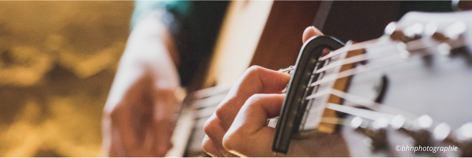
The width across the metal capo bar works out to 1.1cm.
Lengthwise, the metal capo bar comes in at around 8.0cm.
